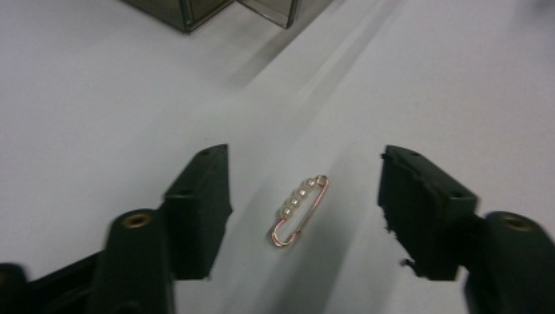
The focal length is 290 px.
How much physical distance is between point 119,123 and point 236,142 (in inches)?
2.26

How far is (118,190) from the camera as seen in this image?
123 mm

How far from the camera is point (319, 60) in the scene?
17.5 centimetres

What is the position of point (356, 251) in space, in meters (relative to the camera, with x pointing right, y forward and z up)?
(0.033, 0.119, -0.039)

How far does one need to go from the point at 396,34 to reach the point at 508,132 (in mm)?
92

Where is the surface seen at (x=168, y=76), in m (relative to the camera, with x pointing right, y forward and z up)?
(-0.059, 0.158, 0.044)

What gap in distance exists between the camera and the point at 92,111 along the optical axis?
14.2 centimetres

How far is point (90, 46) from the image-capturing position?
164mm

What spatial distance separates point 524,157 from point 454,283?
0.087 metres

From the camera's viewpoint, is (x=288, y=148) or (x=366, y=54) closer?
(x=288, y=148)

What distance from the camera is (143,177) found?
12.7 cm

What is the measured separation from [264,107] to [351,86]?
5.3 centimetres

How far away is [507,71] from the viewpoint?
18.6 cm

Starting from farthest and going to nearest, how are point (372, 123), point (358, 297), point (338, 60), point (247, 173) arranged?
point (338, 60) → point (372, 123) → point (247, 173) → point (358, 297)

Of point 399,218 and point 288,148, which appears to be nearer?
point 399,218

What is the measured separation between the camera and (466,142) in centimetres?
15.3

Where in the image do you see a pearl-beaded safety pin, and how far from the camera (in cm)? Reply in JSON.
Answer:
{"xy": [299, 211], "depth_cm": 12.6}

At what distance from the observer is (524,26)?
21.4 cm
